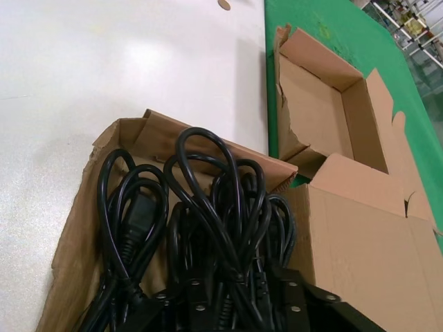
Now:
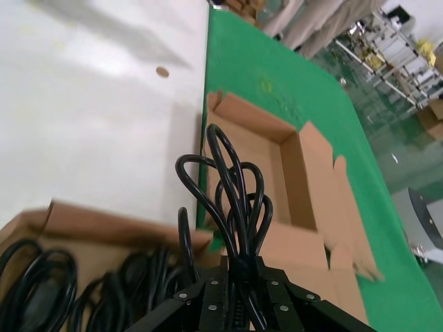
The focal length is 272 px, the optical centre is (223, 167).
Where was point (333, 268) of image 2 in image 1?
[411, 216]
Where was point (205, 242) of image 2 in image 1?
[288, 175]
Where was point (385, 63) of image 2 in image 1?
[426, 29]
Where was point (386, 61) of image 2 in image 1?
[428, 26]
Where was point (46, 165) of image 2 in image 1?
[123, 84]
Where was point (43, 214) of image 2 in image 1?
[138, 123]
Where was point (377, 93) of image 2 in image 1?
[412, 63]
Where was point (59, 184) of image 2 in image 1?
[138, 105]
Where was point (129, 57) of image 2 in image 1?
out of view
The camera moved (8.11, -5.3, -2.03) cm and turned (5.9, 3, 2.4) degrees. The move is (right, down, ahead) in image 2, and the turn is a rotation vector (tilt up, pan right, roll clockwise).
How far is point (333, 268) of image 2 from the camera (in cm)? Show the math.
In image 1: (411, 216)
Lens distortion: small
Corrected for the turn = (411, 216) rotated by (-5.9, -3, -2.4) degrees = (397, 236)
Parallax in x = 397 - 333 = 64 px
Pixels from centre = 397 - 223 = 174 px
Depth = (focal length * move right - pixels from centre * move ahead) / parallax = (272 * 8.11 - 174 * (-2.03)) / 64 = (2205.92 - (-353.22)) / 64 = 2559.14 / 64 = 40.0 cm
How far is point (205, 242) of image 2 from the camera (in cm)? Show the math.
In image 1: (288, 175)
Lens distortion: small
Corrected for the turn = (288, 175) rotated by (-5.9, -3, -2.4) degrees = (274, 201)
Parallax in x = 274 - 205 = 69 px
Pixels from centre = 274 - 223 = 51 px
Depth = (focal length * move right - pixels from centre * move ahead) / parallax = (272 * 8.11 - 51 * (-2.03)) / 69 = (2205.92 - (-103.53)) / 69 = 2309.45 / 69 = 33.5 cm
